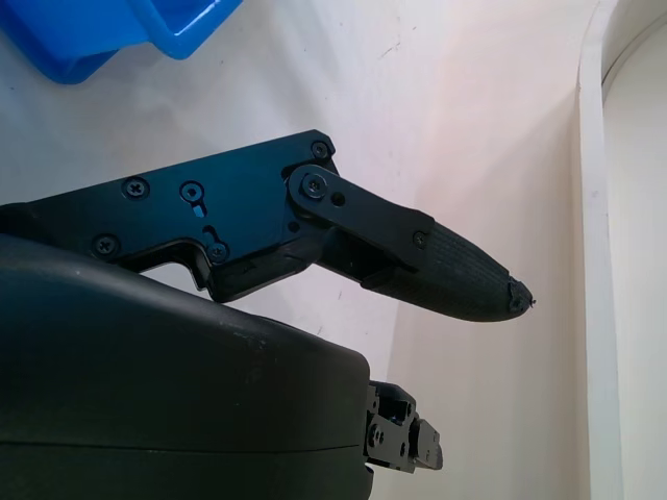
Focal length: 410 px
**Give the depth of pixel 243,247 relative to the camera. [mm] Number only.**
80

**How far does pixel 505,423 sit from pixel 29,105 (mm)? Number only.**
469

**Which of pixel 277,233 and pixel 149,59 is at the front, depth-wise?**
pixel 277,233

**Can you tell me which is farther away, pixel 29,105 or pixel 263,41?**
pixel 263,41

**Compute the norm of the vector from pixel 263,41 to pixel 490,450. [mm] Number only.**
441

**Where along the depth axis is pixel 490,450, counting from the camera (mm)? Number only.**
427

